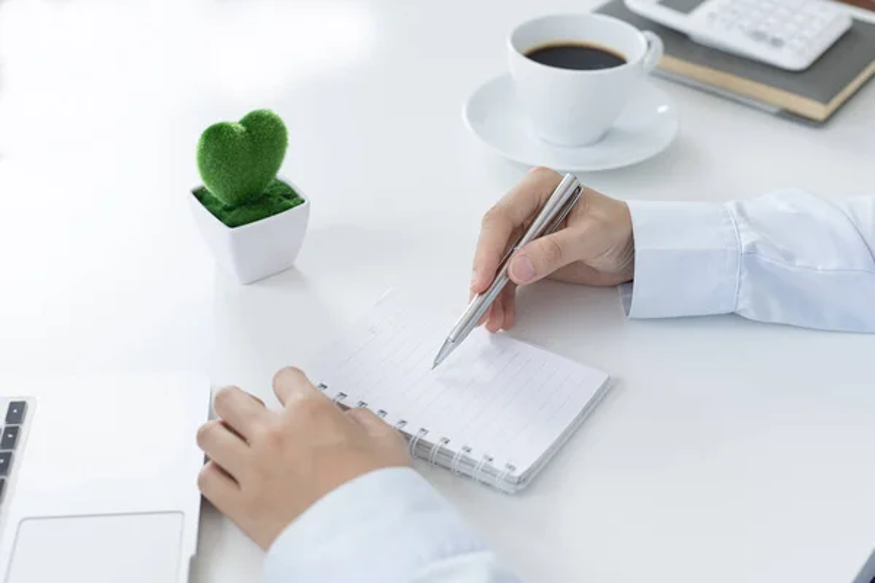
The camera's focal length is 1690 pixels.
Looking through the camera, the white ceramic cup at 578,89 is about 107.2 centimetres away.
The range from the camera to the spiral notebook at 463,392 is 91.6 centimetres.
The camera's distance to the shirt cuff at 683,260 comes out to 99.7 centimetres.
